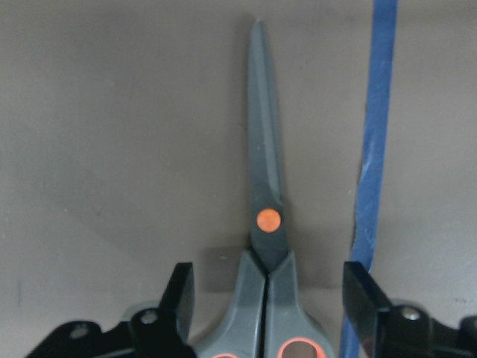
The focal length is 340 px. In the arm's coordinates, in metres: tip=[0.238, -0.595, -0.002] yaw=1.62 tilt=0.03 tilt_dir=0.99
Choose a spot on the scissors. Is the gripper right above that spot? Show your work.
Scissors: pixel (265, 320)
Spot straight below the gripper: (267, 303)
Error right in the picture ≈ -0.002 m
Error up in the picture ≈ -0.001 m
Picture right, in the arm's axes = (cos(yaw), sin(yaw)) = (cos(1.62), sin(1.62)) = (-0.049, 0.999)
Picture up, in the arm's axes = (-sin(yaw), cos(yaw)) = (-0.999, -0.049)
Move = error right × picture right + error up × picture up = -0.002 × (-0.049, 0.999) + (-0.001) × (-0.999, -0.049) = (0.001, -0.002) m
Target = tip + move = (0.238, -0.595) + (0.001, -0.002) = (0.239, -0.597) m
Distance to move = √(0.001² + (-0.002)²) = 0.002 m
Lined up (within 0.02 m)? 0.002 < 0.02, so yes
